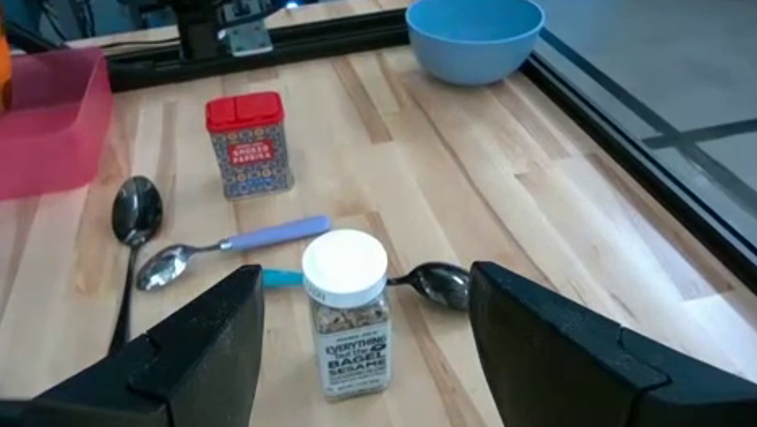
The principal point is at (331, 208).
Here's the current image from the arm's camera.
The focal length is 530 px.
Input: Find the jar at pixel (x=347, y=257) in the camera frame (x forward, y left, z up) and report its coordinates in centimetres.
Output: (27.9, -1.0, -2.9)
